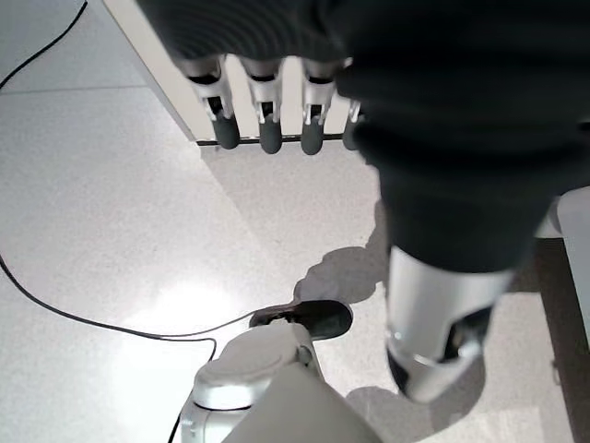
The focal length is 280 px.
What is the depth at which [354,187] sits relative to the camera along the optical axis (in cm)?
60.2

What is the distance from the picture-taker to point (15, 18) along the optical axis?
2.383 feet

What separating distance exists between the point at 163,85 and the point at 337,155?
13.80 inches

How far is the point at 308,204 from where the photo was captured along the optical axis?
600mm

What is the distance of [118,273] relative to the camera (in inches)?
22.69

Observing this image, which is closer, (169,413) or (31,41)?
(169,413)

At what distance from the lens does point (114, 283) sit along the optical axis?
572 mm

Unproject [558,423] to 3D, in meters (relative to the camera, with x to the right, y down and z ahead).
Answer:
(0.463, 0.310, 0.491)

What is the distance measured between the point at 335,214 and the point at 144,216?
1.319 ft

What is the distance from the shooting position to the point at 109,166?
2.064ft

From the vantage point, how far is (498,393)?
0.505m

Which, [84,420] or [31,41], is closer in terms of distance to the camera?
[84,420]

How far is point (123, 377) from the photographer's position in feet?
1.737

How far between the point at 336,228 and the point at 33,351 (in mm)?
632

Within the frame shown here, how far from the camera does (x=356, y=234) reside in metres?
0.581

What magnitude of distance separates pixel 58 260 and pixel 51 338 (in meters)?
0.151

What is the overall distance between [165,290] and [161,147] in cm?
31.7

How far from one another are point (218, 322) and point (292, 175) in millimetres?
339

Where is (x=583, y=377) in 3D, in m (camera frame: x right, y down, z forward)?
(0.520, 0.236, 0.505)

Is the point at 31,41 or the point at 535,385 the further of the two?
the point at 31,41

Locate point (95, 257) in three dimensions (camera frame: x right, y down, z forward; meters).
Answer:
(-0.397, 0.028, 0.584)
